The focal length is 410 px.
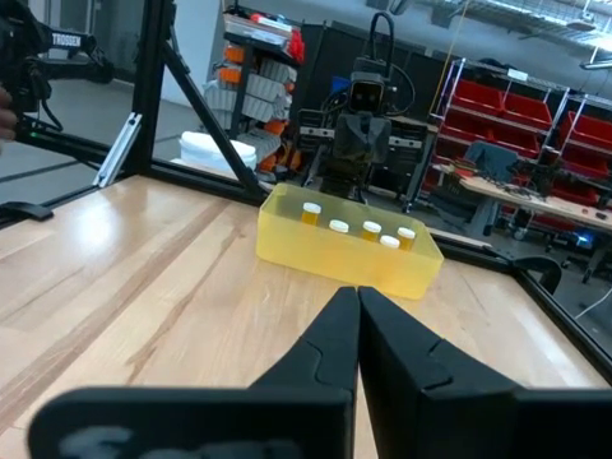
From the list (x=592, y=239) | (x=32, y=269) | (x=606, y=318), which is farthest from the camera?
(x=592, y=239)

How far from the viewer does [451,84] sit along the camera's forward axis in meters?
3.868

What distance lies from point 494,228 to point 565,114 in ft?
3.961

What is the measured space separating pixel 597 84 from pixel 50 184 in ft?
17.545

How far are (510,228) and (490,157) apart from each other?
2.436ft

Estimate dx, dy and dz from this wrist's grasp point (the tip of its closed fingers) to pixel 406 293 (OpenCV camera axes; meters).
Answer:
(0.122, 0.068, 0.442)

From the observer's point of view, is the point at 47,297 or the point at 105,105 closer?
the point at 47,297

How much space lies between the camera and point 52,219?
51.2 centimetres

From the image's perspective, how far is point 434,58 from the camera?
4060 millimetres

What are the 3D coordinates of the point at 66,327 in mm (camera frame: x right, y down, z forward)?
(-198, 81, 343)

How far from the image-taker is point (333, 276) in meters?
0.553

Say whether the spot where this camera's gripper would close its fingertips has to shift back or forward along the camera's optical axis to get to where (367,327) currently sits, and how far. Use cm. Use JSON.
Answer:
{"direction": "back", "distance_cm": 2.5}

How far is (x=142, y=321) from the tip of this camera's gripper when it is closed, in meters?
0.317

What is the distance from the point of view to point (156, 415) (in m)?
0.036

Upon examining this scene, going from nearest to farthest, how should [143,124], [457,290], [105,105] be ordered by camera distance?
[457,290], [143,124], [105,105]

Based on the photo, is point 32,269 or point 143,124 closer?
point 32,269

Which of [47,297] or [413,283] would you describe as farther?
[413,283]

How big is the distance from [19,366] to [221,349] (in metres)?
0.147

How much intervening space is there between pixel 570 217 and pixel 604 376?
7.609 feet

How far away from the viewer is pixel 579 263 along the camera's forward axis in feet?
11.879

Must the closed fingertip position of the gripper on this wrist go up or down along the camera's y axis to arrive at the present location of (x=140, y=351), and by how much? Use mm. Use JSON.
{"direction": "down", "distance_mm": 81}

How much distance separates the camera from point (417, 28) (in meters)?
4.630

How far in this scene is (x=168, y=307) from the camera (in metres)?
0.403

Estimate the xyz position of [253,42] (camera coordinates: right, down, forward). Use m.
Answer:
(-0.324, -1.149, 2.537)

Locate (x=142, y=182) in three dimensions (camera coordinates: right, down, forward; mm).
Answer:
(-289, -82, 733)

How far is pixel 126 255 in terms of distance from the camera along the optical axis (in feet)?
1.567

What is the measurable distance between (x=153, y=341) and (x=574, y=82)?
5426 millimetres
